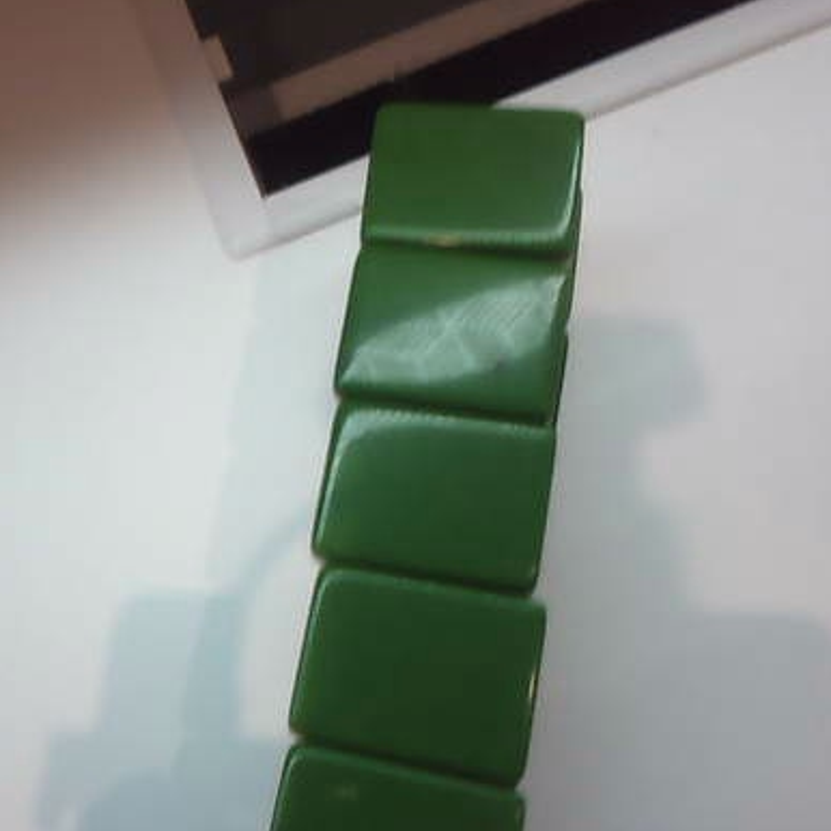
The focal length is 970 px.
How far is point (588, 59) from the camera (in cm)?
25.6
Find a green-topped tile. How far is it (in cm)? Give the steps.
Location: (416, 668)
Opposite edges: (302, 651), (532, 695)
Span in the image = √((532 − 302)² + (695 − 651)²) = 234 px
True span ≈ 4.2 cm
Distance = focal length × true span / span in the image = 970 × 4.2 / 234 = 17.4 cm
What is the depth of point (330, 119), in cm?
26.1
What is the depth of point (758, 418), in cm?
22.7
